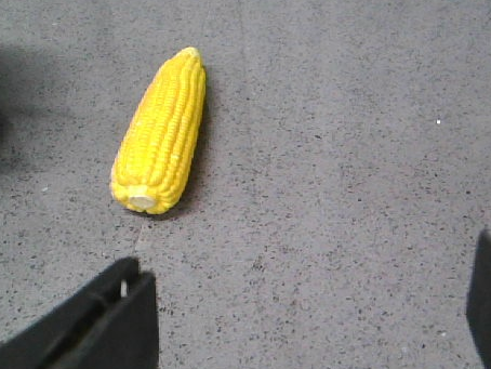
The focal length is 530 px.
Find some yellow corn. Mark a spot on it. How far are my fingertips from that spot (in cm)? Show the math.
Where the fingertips would meet: pixel (313, 291), depth ≈ 11.7 cm
Yellow corn: pixel (149, 171), depth ≈ 35.5 cm
Forward = object depth − fingertip depth = 35.5 − 11.7 = 23.8 cm
Right of the fingertips ≈ -10.3 cm
Down from the fingertips ≈ -1.5 cm
Distance = √(forward² + right² + down²) = √(23.8² + (-10.3)² + (-1.5)²) = 26.0 cm
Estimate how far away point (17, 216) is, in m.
0.379
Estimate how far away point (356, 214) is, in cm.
38.6
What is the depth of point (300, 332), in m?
0.320
